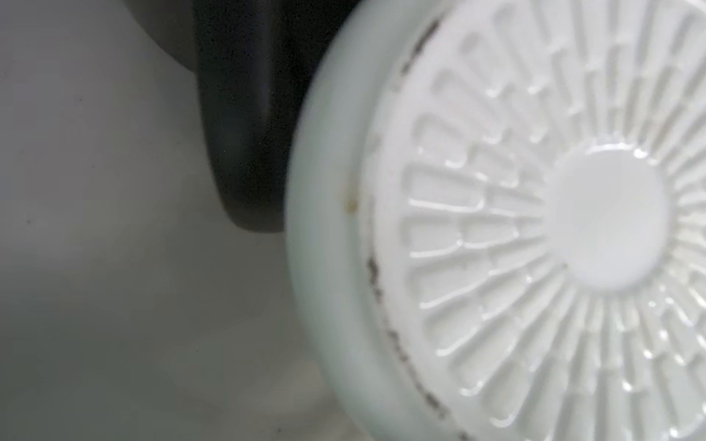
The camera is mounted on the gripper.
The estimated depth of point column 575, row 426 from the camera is 2.5 in.
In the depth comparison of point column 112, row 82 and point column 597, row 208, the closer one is point column 597, row 208.
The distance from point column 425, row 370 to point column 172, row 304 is 4.1 in.
